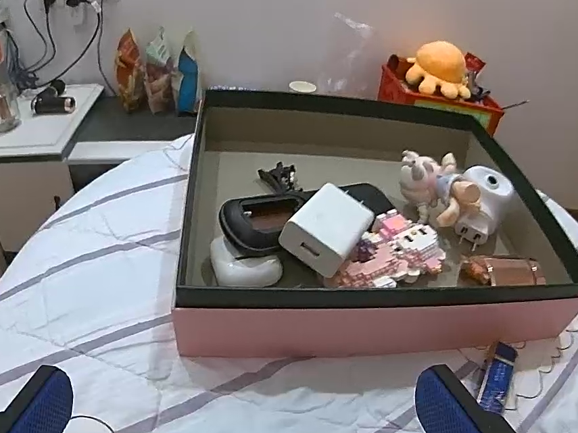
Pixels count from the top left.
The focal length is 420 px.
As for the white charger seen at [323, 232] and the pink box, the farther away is the pink box.
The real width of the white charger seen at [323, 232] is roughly 3.9cm.
